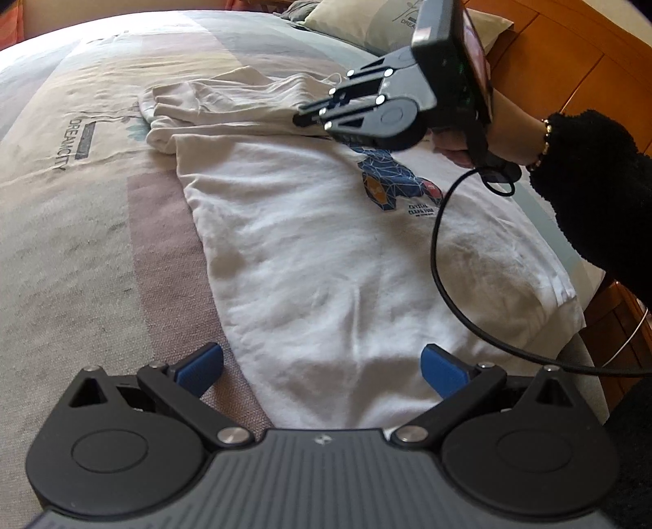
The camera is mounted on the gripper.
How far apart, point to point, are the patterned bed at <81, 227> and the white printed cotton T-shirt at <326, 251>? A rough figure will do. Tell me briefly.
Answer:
Straight line: 175mm.
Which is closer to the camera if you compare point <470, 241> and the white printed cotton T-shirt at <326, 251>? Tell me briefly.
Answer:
the white printed cotton T-shirt at <326, 251>
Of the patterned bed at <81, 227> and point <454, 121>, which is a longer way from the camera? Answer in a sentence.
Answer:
Point <454, 121> is farther.
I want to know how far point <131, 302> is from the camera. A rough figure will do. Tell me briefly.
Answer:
Depth: 145mm.
